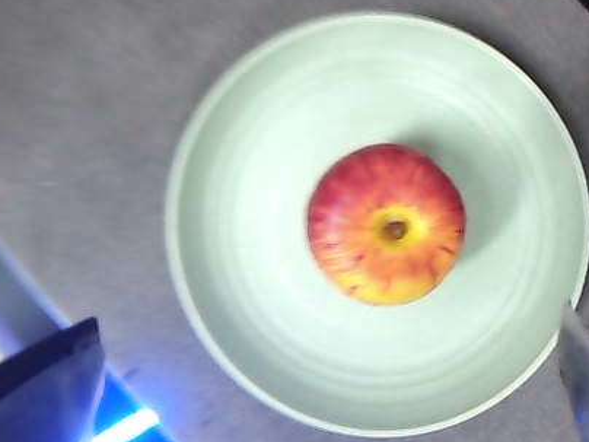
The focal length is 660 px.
How far does the camera sit from the point at [325, 419]? [cm] A rough figure will do. Write numbers in words.
thirty-two centimetres

How far does the camera sit from the plate at [255, 155]? [cm] A rough figure will do. Write numbers in words.
thirty-three centimetres

How far does the camera sit from the apple at [385, 223]? [cm] A rough figure will do. Write numbers in words.
twenty-six centimetres

How far does the camera sit from the point at [317, 282]? [cm] A rough figure will do. Write numbers in words.
thirty-three centimetres

